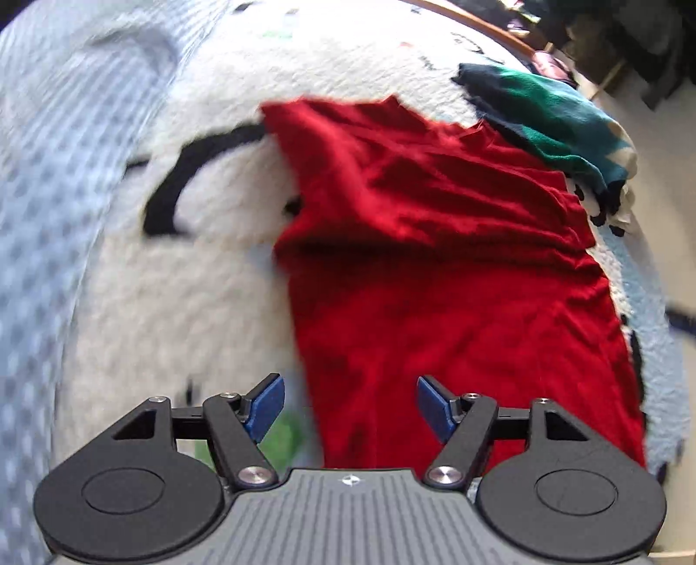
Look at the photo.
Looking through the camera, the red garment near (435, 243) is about 22.5 cm away.
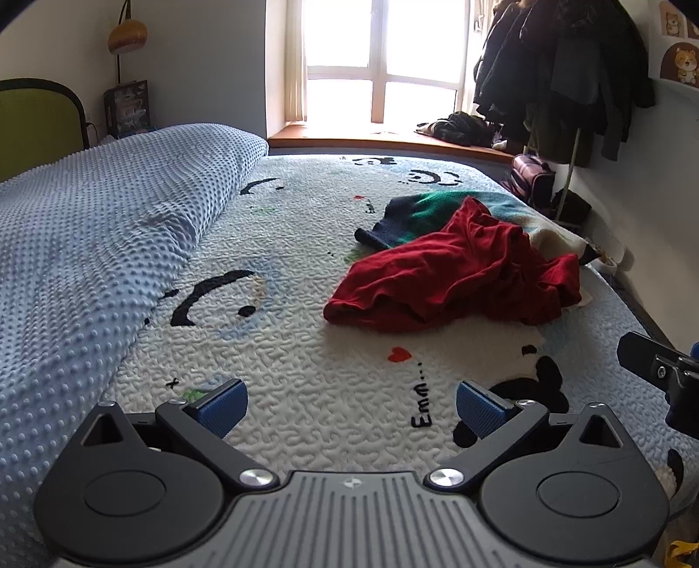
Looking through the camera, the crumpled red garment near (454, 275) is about 50.6 cm away.
